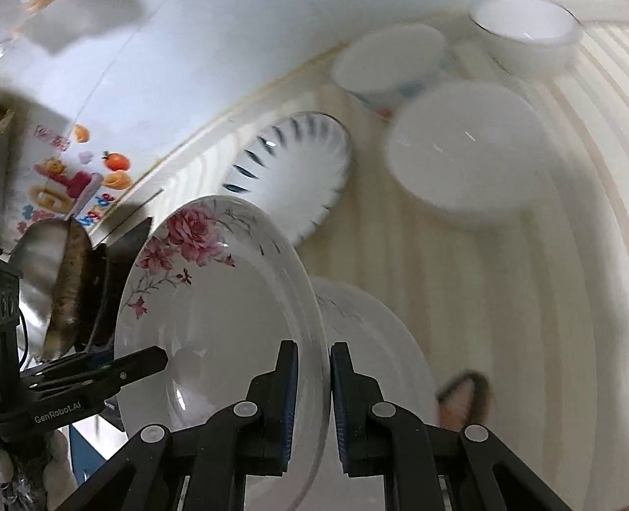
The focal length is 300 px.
Question: Need to know the nearer one: the rose plate seen at x=215, y=311 or the metal wok seen at x=52, y=273.
Answer: the rose plate

Question: Work out how far the spot at x=254, y=452 is from the camera's viewpoint.
Answer: approximately 6.1 centimeters

Question: Quick one: depth of the spot at x=160, y=96?
Answer: approximately 34.3 centimeters

Question: Please identify which of the spot at x=398, y=122 and the spot at x=273, y=105 is nearest the camera.
Answer: the spot at x=398, y=122

Question: how much deeper in the frame is the spot at x=102, y=426 than the spot at x=313, y=166
Answer: approximately 11.9 centimeters

Question: Estimate the distance from the camera to the spot at x=311, y=210.
Answer: approximately 28.2 centimeters

Question: Next, the distance between the rose plate seen at x=215, y=311 and the metal wok seen at x=52, y=273.
Answer: approximately 39.6 centimeters

